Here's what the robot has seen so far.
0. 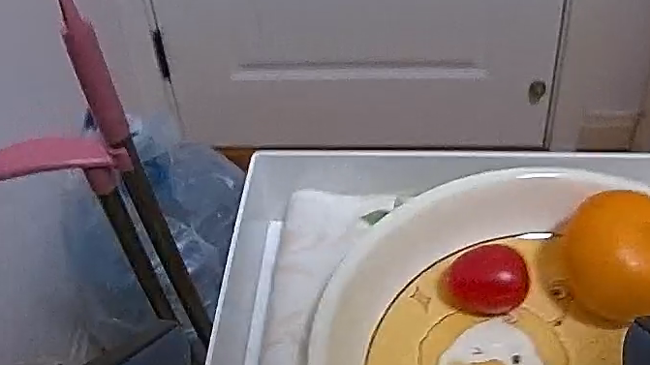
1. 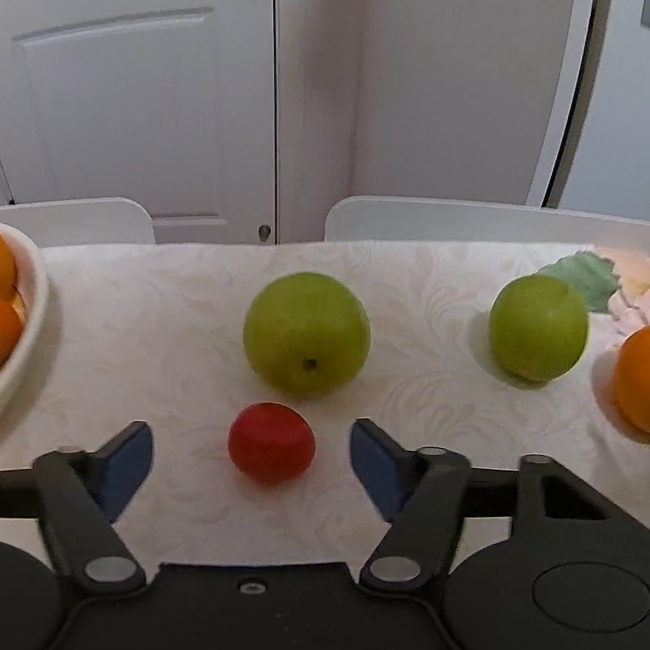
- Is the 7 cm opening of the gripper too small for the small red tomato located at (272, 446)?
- no
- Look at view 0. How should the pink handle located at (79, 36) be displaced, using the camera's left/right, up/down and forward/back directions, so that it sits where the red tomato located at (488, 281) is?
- 22.6 cm to the right, 12.4 cm down, 9.5 cm back
